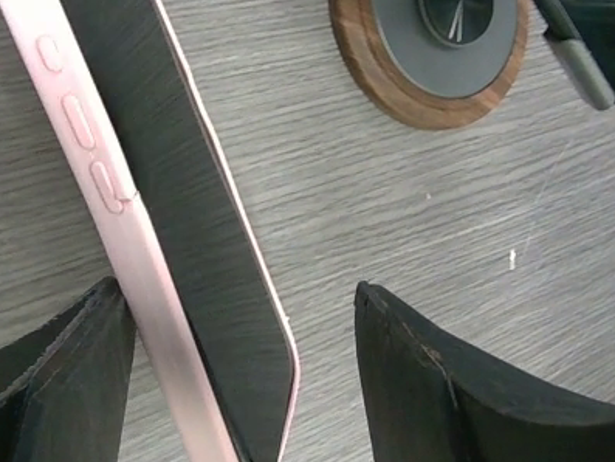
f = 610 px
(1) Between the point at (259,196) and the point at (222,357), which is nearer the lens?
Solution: point at (222,357)
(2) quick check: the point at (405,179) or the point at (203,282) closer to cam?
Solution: point at (203,282)
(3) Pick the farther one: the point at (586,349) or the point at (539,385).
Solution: point at (586,349)
